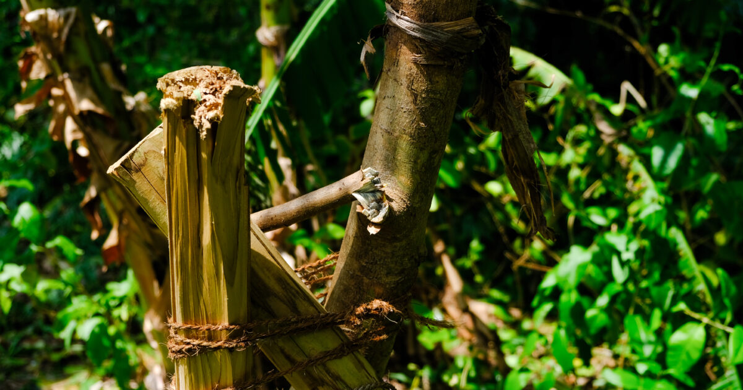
Prompt: The torn leaf sheath at column 509, row 119 or the sunlit leaf at column 686, row 346, which one's closer?
Response: From the camera's viewpoint, the closer of the sunlit leaf at column 686, row 346 and the torn leaf sheath at column 509, row 119 is the torn leaf sheath.

Prompt: So how far away from us is pixel column 484, row 109 in this picture? In mm, please.
Response: From the look of it, pixel column 484, row 109 is 810 millimetres from the camera.

Prompt: The sunlit leaf at column 686, row 346 is how far from the torn leaf sheath at column 509, row 119? In mm, please.
Response: From the torn leaf sheath at column 509, row 119 to the sunlit leaf at column 686, row 346 it is 620 millimetres.

Prompt: Of pixel column 279, row 36 and pixel column 224, row 103, which sits deeper in the scene?
Response: As for pixel column 279, row 36 and pixel column 224, row 103, the farther away is pixel column 279, row 36.

Prompt: Taking depth into account, what's the distance between pixel column 375, row 163 and pixel column 279, row 36? In mm, please.
Response: Measured point to point, pixel column 375, row 163 and pixel column 279, row 36 are 577 millimetres apart.

Prompt: How far away from the viewer does pixel column 375, row 163 sit? In mm, please.
Response: The z-distance from the camera to pixel column 375, row 163 is 753 millimetres.

